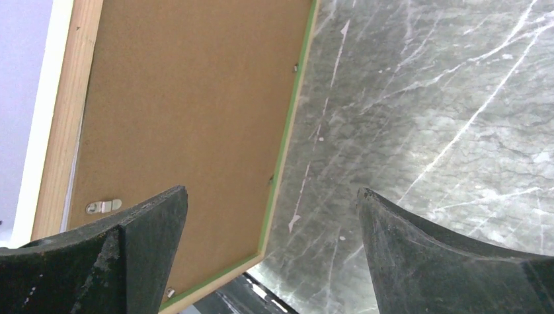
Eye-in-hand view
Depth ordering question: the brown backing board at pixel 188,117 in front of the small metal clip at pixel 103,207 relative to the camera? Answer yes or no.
No.

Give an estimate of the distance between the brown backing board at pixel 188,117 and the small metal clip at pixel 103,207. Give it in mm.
104 mm.

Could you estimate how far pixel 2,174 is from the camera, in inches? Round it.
23 in.

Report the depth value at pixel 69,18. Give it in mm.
165 mm.

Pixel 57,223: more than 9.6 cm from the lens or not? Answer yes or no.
Yes.

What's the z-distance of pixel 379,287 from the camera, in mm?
111 mm.

